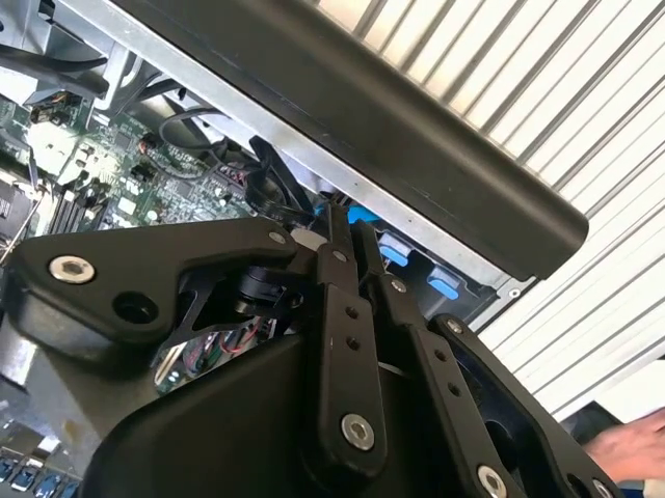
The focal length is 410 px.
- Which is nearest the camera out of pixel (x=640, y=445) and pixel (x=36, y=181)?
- Pixel (x=36, y=181)
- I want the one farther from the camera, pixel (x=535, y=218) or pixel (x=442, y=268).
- Pixel (x=442, y=268)
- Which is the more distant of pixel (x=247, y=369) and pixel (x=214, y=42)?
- Pixel (x=214, y=42)
